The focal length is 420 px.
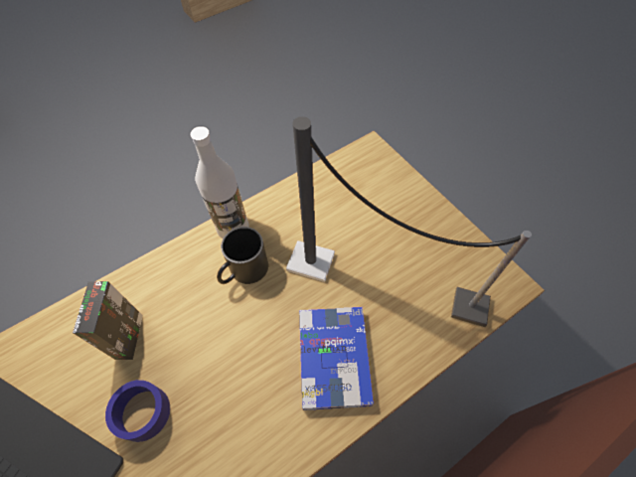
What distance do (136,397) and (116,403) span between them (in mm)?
44

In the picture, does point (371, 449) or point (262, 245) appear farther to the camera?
point (371, 449)

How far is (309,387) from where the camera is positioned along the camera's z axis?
30.57 inches

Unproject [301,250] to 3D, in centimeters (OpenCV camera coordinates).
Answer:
(-3.6, 2.8, 93.4)

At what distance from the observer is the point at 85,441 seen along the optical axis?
0.745 m

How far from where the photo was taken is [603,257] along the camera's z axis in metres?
1.624

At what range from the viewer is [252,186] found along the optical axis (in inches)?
72.15

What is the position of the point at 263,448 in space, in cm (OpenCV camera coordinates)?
(-9.6, 37.1, 74.5)

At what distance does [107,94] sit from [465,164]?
1.797m

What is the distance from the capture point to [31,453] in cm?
73.7

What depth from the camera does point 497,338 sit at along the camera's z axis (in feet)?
4.818

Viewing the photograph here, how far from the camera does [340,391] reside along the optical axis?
0.772m

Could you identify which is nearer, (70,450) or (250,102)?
(70,450)

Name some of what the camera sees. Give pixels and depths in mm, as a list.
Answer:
- bottle (218, 186): 805 mm
- mug (243, 249): 944 mm
- book (334, 359): 802 mm

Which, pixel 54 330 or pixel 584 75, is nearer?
pixel 54 330

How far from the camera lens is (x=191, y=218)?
175.2 cm

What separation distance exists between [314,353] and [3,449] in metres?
0.570

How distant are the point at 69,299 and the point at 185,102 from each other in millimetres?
1465
